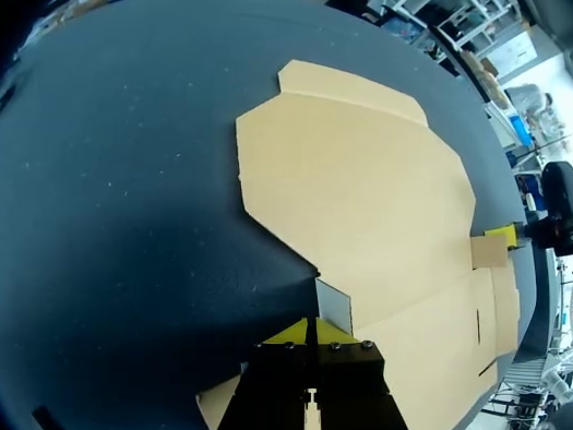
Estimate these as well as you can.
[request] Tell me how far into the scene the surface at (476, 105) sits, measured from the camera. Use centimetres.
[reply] 43.5
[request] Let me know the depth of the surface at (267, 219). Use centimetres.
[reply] 13.1
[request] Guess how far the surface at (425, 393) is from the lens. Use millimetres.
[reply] 125
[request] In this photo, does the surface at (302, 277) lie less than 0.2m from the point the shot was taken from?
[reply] yes
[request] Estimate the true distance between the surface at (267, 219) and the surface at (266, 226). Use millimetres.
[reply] 4
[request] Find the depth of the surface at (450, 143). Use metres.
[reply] 0.250
